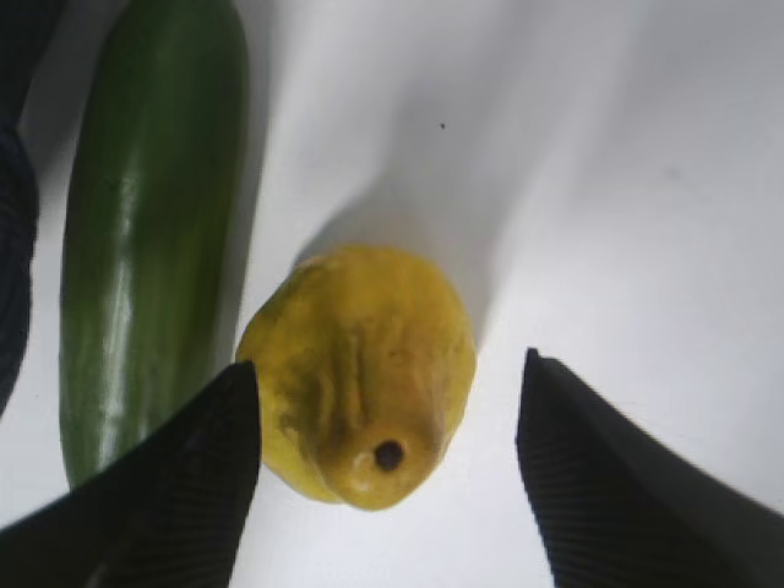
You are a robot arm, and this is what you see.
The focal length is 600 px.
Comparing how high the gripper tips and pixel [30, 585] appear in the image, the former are higher.
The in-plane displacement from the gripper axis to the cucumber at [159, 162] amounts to 63 mm to the left and 31 mm up.
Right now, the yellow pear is 31 mm from the gripper tips.
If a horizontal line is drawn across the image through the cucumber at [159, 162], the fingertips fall below it.
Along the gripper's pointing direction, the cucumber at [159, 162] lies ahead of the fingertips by 68 mm.
